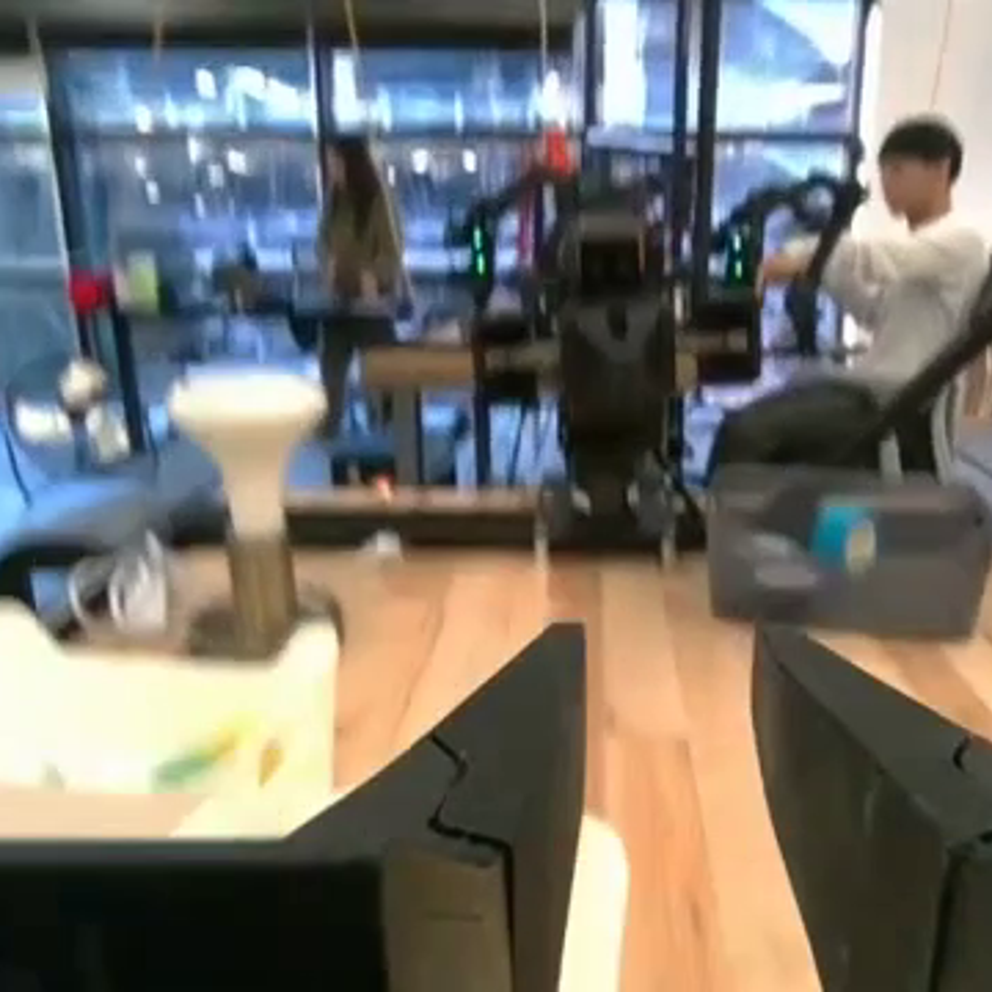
**Before the grasp: does the grey bin fit within a 8 cm grip aperture?**
No

**Checking: how far is the grey bin from my camera right now in cm? Number only.**
59.5

